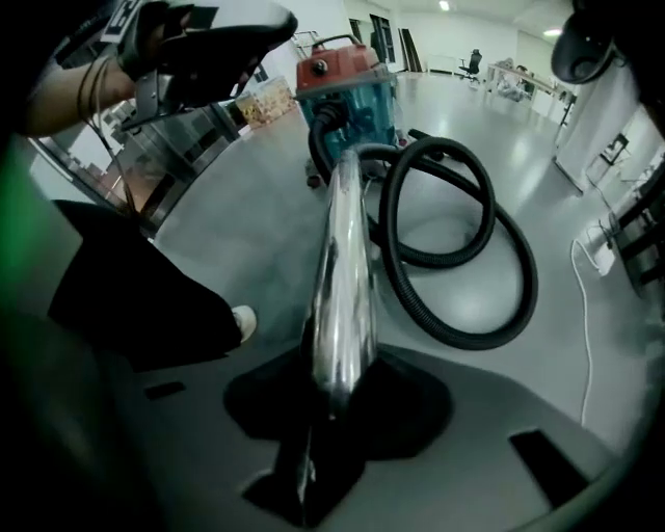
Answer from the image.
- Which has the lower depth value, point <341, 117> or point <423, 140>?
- Point <423, 140>
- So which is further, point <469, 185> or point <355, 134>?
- Point <355, 134>
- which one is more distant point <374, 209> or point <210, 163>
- Point <210, 163>
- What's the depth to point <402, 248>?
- 34.7 cm
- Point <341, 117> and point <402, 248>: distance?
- 38.6 cm
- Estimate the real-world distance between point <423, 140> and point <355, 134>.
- 21.6 cm
